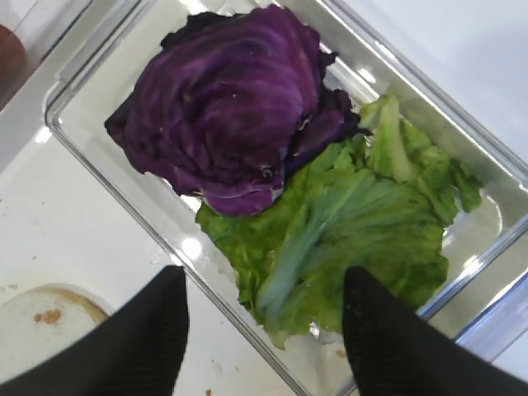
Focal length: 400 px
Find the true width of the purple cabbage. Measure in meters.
0.107 metres
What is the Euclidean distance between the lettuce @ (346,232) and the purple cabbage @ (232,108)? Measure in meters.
0.081 metres
